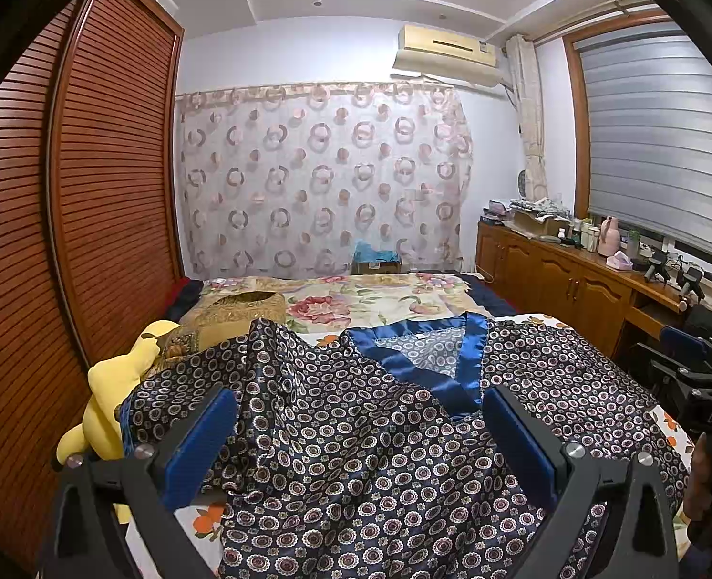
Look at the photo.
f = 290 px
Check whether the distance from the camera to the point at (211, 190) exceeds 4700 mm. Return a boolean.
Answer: False
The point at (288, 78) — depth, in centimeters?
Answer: Approx. 171.1 cm.
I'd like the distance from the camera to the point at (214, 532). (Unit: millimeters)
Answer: Approx. 158 mm.
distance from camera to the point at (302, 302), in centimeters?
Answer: Approx. 128.9 cm.
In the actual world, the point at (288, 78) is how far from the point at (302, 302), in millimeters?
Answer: Approx. 1703 mm.
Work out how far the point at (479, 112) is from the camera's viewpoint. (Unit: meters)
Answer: Approx. 1.921 m.
